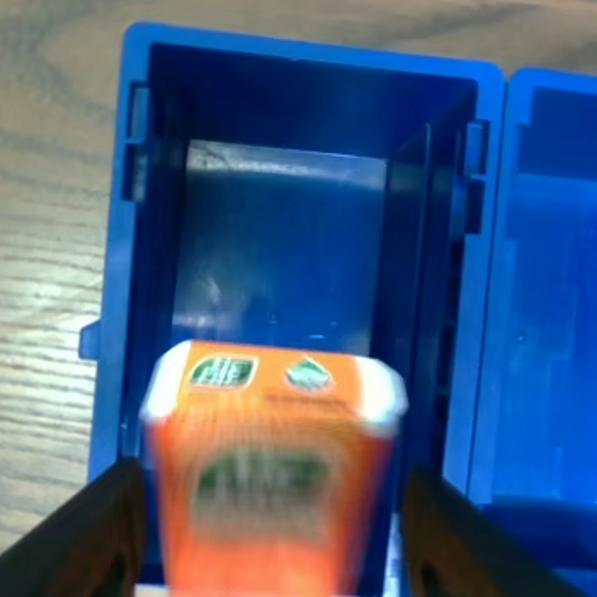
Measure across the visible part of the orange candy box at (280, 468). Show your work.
Physical span ≈ 3.2 cm
Endpoints: (155, 468), (385, 468)
Span in the image = 385 - 155 = 230 px
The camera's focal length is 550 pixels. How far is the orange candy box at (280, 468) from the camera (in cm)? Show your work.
Distance = focal length × physical span / span in the image = 550 × 3.2 / 230 = 7.7 cm
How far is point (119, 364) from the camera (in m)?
0.137
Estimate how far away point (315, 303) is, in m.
0.222
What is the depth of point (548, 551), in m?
0.206
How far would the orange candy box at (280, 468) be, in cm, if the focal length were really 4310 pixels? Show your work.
Distance = focal length × physical span / span in the image = 4310 × 3.2 / 230 = 60.0 cm
